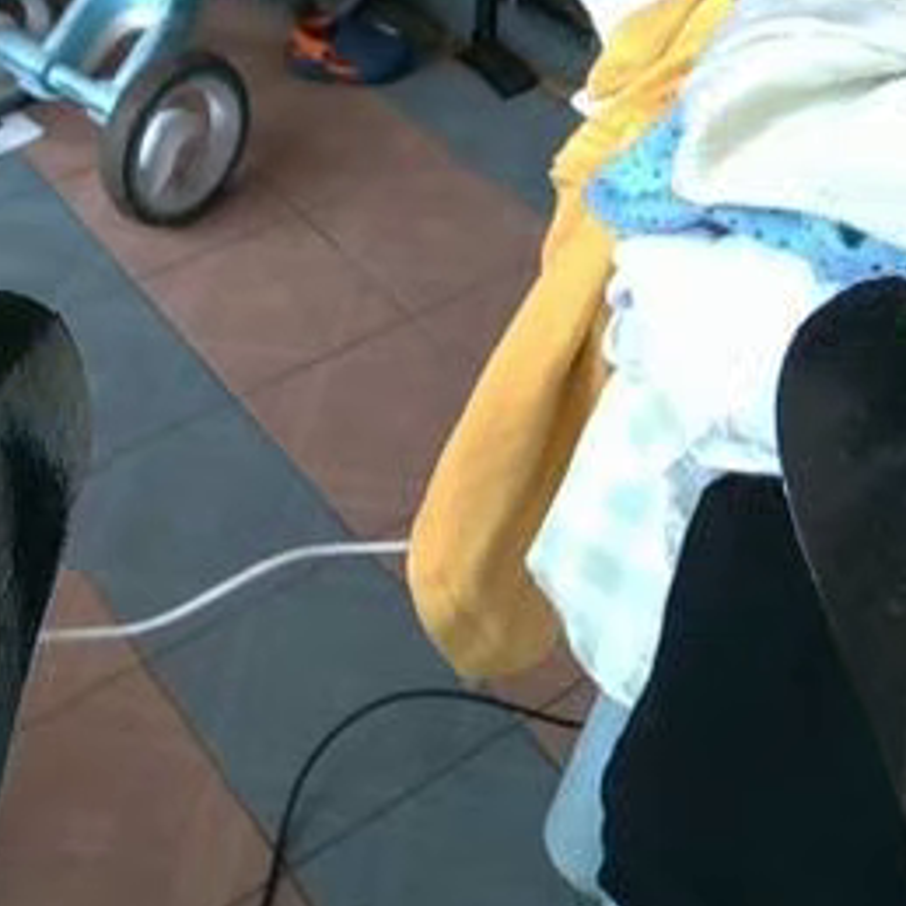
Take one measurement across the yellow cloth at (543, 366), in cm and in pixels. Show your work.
Physical size ≈ 26.1 cm
Endpoints: (462, 676), (638, 6)
Apparent size = sqrt((638 - 462)^2 + (676 - 6)^2) = 693 px
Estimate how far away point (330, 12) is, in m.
1.569
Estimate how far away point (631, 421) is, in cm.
38.3
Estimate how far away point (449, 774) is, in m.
0.955
